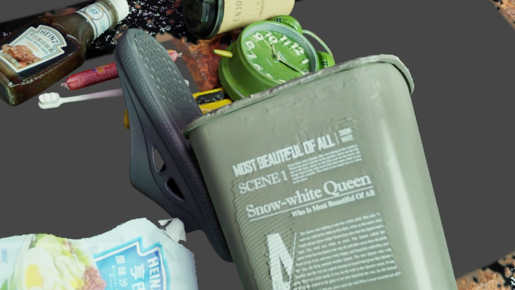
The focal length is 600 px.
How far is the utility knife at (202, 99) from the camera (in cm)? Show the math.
Edge pixels: (123, 119), (228, 97)
Physical size parallel to the image plane ≈ 12.6 cm
Size in pixels = √((228 − 123)² + (119 − 97)²) = 107 px
Depth = focal length × physical size ÷ size in pixels = 600 × 12.6 ÷ 107 = 70.7 cm
